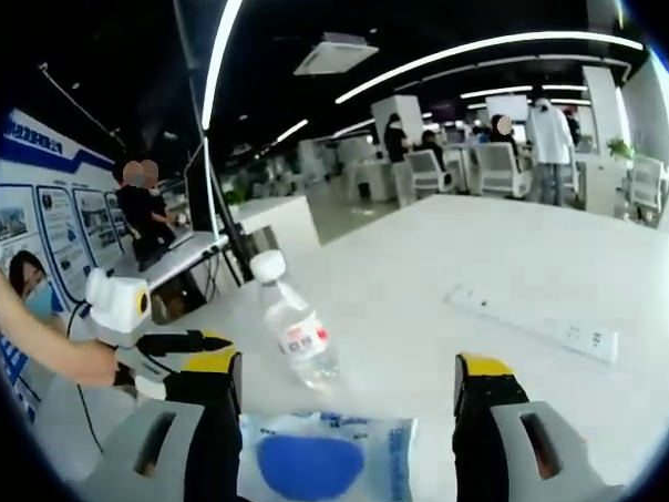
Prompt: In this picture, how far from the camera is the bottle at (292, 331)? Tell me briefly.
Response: The bottle at (292, 331) lies at roughly 8.5in from the camera.

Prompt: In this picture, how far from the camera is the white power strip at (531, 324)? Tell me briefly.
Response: The white power strip at (531, 324) lies at roughly 8.8in from the camera.

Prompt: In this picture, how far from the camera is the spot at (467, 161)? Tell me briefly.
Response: The spot at (467, 161) lies at roughly 113.0in from the camera.

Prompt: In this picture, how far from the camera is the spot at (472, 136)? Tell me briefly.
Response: The spot at (472, 136) lies at roughly 105.9in from the camera.

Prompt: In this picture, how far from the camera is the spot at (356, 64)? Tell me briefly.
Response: The spot at (356, 64) lies at roughly 105.0in from the camera.

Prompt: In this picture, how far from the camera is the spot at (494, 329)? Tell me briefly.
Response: The spot at (494, 329) lies at roughly 9.8in from the camera.

